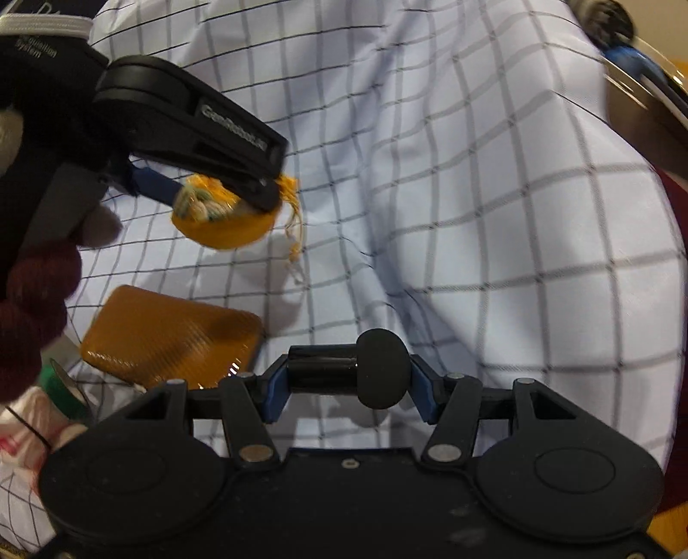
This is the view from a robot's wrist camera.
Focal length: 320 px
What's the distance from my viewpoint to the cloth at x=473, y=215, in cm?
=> Close to 16.6 cm.
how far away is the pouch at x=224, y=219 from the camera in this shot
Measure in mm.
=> Close to 158 mm.
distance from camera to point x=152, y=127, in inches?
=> 3.3 in, roughly.
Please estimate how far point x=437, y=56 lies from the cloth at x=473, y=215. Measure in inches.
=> Best guess: 6.0 in.
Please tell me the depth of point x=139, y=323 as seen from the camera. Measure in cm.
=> The depth is 20.3 cm.
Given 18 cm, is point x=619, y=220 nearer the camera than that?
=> Yes.
